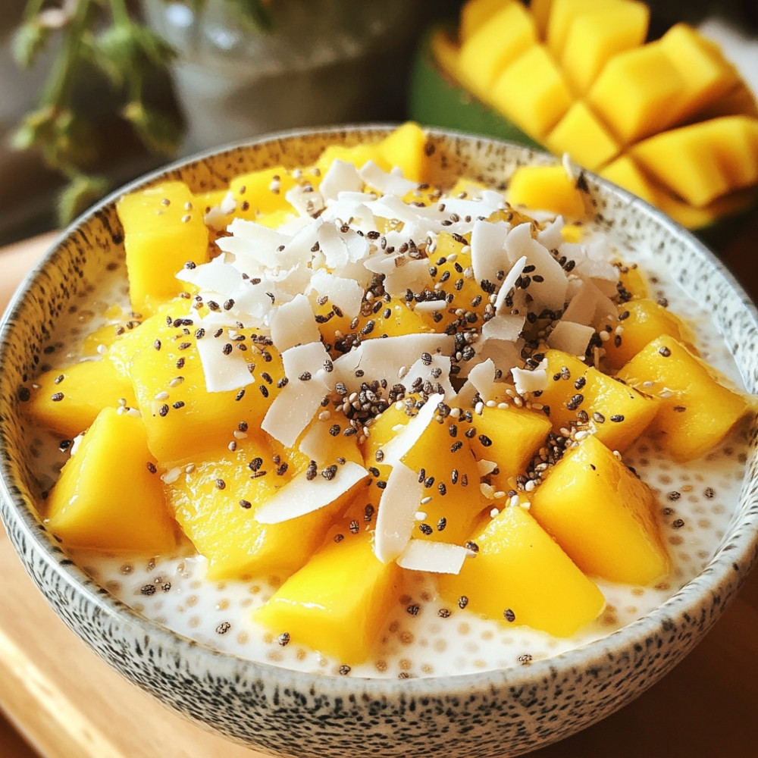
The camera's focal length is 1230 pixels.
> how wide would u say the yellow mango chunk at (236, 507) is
2.4 cm.
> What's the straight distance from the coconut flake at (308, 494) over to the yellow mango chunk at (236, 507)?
1.5 cm.
